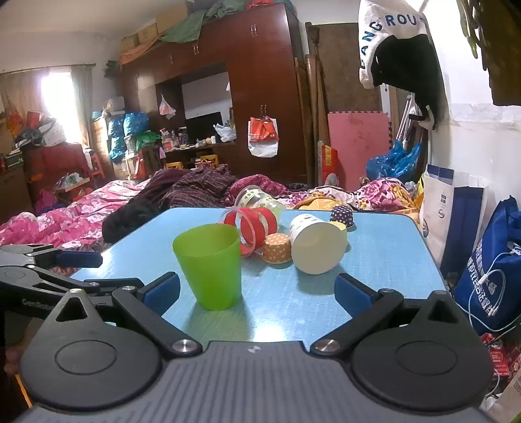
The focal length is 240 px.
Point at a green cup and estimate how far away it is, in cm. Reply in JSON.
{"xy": [208, 260], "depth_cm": 23.1}
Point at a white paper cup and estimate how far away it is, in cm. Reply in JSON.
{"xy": [317, 241], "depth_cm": 29.6}
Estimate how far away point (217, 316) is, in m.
0.259
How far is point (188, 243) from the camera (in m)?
0.273
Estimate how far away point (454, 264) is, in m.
0.622
